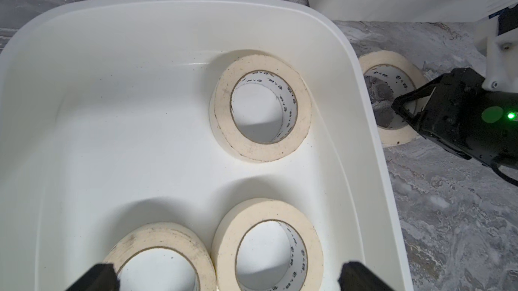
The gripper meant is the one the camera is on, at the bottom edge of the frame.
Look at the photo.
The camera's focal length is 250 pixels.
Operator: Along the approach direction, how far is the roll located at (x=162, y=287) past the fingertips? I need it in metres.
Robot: 0.107 metres
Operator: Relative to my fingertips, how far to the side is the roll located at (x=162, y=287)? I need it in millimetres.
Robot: 70 millimetres left
